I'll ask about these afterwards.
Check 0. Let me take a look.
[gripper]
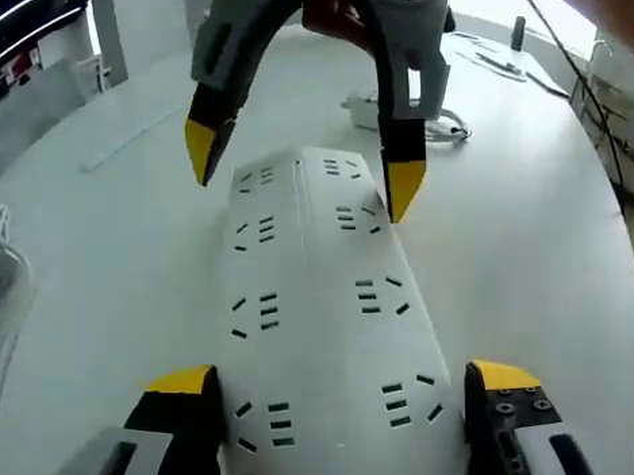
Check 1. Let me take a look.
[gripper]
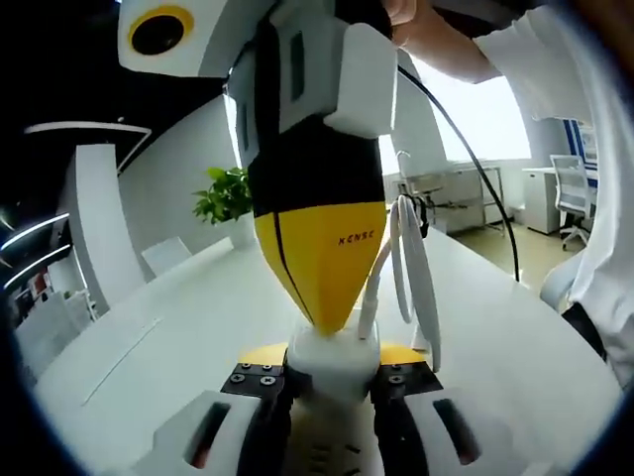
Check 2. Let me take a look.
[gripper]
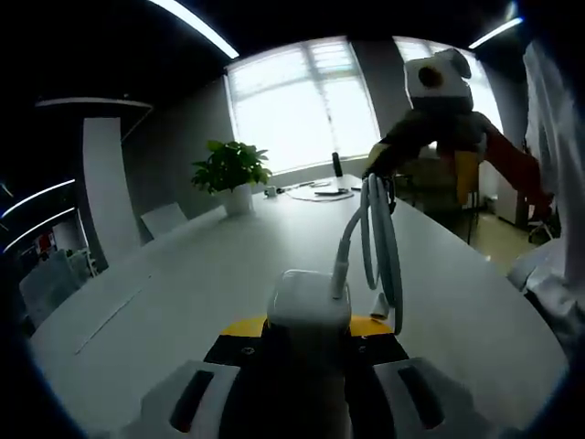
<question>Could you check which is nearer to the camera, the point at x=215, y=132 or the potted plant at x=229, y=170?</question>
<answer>the potted plant at x=229, y=170</answer>
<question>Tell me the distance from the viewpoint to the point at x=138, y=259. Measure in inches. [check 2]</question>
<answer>about 21.0 in</answer>
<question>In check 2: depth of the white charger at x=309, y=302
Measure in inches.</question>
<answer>about 3.1 in</answer>
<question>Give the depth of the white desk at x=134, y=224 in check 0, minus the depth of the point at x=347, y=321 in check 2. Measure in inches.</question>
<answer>4.8 in</answer>
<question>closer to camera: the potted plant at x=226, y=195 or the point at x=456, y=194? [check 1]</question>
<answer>the potted plant at x=226, y=195</answer>
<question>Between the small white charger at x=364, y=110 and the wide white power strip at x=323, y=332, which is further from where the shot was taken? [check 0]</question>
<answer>the small white charger</answer>
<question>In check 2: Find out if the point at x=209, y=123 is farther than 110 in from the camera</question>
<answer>no</answer>
